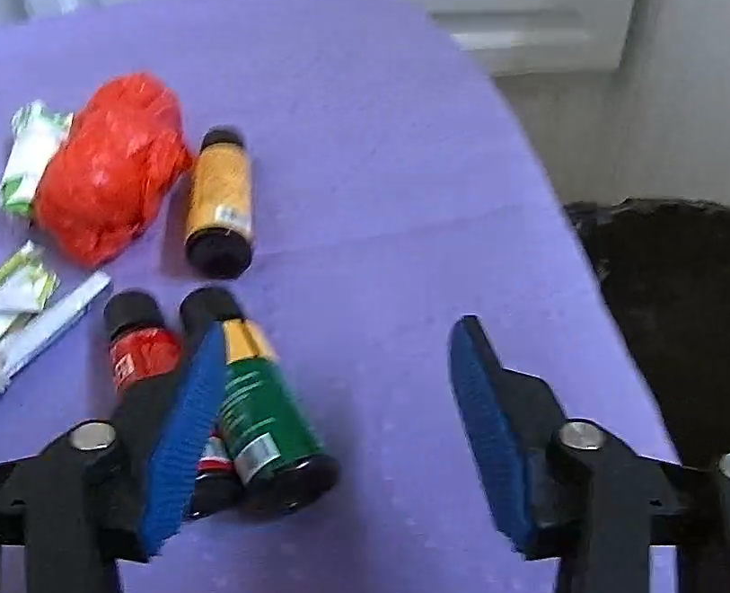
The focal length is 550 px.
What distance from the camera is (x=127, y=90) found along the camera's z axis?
201 mm

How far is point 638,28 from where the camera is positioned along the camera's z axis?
64.3cm

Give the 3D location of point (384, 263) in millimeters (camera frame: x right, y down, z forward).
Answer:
(7, -11, 187)

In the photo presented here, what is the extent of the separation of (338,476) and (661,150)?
2.381 feet

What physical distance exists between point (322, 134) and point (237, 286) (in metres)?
0.090

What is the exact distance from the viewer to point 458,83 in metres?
0.266

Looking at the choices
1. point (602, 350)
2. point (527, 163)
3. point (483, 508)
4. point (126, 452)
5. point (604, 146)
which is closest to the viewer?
point (126, 452)

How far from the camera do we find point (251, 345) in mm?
146

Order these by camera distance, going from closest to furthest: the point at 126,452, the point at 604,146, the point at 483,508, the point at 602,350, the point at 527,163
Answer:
1. the point at 126,452
2. the point at 483,508
3. the point at 602,350
4. the point at 527,163
5. the point at 604,146

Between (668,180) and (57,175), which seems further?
(668,180)

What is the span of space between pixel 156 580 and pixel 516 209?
172mm

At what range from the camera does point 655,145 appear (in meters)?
0.684

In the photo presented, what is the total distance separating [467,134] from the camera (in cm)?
23.5

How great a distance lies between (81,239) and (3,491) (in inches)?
5.00

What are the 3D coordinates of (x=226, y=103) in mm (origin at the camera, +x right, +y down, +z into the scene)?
(-69, -94, 257)

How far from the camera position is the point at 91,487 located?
69 mm

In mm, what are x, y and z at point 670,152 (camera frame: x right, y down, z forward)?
(420, -178, 655)

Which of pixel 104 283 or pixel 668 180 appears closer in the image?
pixel 104 283

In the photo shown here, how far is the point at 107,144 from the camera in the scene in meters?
0.176

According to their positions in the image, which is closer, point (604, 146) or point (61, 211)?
point (61, 211)

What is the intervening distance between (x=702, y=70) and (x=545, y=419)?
661 mm

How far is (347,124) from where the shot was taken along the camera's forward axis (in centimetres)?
24.2

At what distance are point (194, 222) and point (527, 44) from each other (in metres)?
0.605
